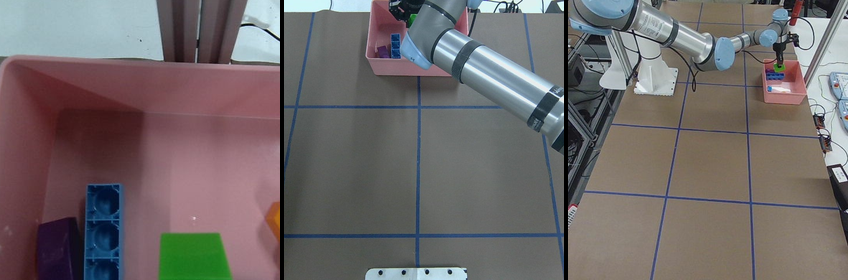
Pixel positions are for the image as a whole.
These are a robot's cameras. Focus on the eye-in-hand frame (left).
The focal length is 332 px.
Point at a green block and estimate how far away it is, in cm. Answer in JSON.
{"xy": [194, 266], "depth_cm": 14.2}
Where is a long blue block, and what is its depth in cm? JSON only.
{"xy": [103, 254], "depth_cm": 29.8}
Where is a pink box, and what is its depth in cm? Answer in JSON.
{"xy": [13, 210], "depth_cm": 28.5}
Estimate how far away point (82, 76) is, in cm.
28.9
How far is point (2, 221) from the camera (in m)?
0.270
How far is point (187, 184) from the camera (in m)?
0.337
